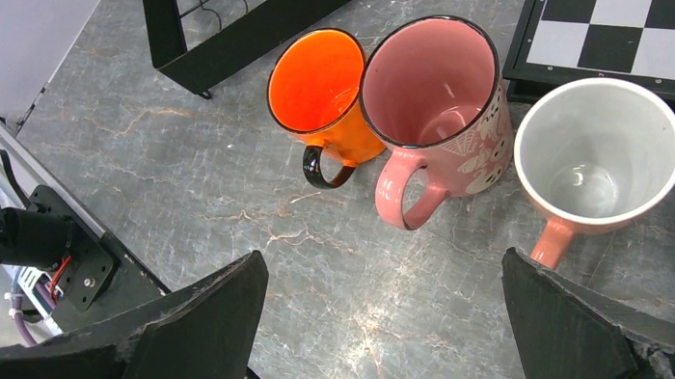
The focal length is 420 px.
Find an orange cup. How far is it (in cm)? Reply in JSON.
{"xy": [313, 82], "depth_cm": 36.8}
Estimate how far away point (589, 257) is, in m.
0.301
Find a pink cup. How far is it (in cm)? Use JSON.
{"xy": [433, 96], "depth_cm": 32.5}
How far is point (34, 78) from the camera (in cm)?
65.2
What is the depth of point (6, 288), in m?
0.532
